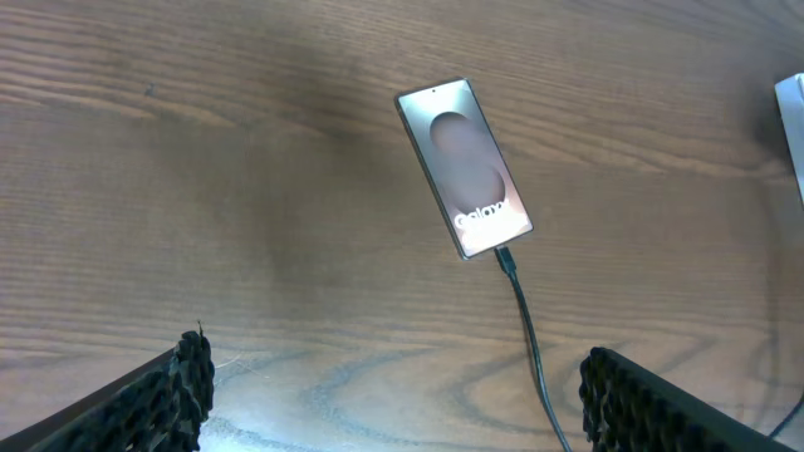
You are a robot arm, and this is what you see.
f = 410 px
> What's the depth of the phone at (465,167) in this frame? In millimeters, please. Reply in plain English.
The phone at (465,167) sits 373 mm from the camera.
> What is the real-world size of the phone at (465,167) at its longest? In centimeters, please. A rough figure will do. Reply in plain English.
The object referred to as the phone at (465,167) is roughly 16 cm long.
